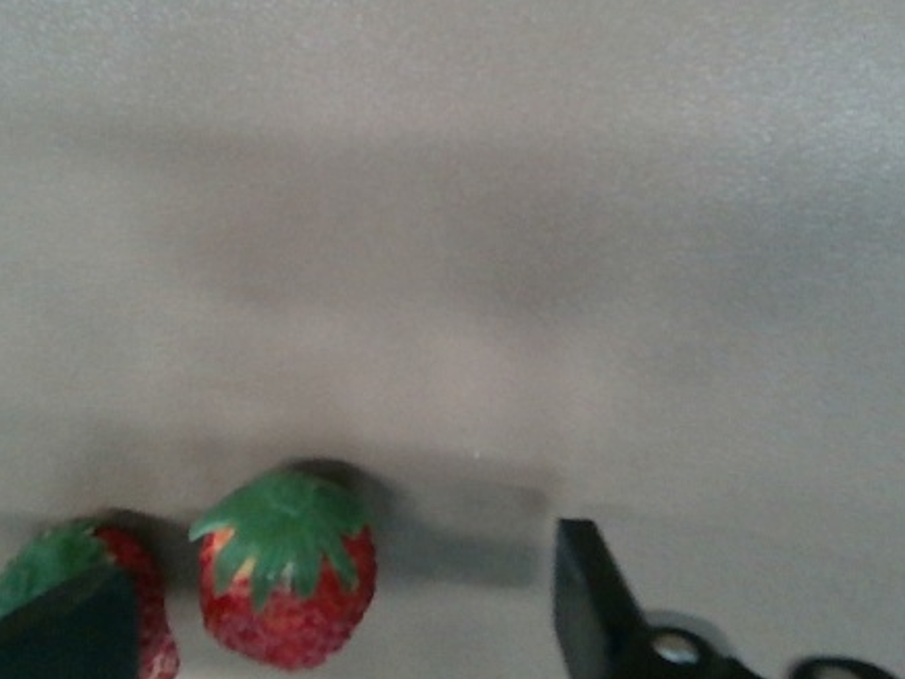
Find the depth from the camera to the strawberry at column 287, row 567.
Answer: 5.1 inches from the camera.
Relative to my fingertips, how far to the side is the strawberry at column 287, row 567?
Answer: Estimate: 0.3 inches to the left.
